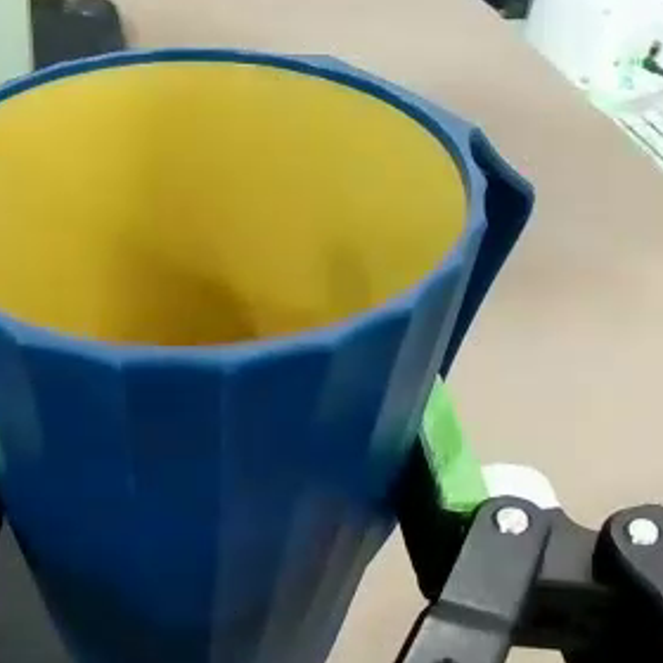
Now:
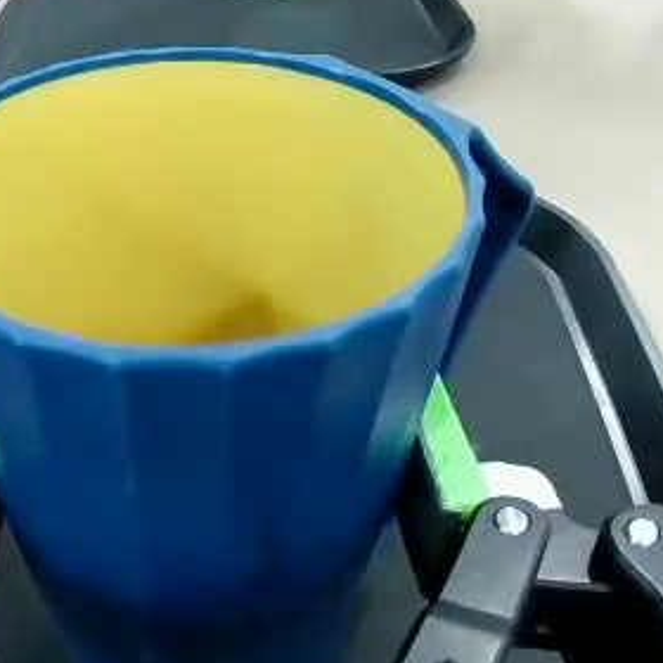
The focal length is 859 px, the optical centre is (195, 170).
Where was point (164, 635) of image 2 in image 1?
on the gripper
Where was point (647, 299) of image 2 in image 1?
hidden
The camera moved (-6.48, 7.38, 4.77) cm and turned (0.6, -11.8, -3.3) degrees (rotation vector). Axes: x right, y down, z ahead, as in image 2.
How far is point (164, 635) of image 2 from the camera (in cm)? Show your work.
Same point in image 1: it moves with the camera, so can't triangulate
Depth by eye ≈ 10.6 cm
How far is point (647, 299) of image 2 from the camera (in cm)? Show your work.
Same point in image 1: hidden, so can't triangulate
Depth by eye ≈ 25.1 cm
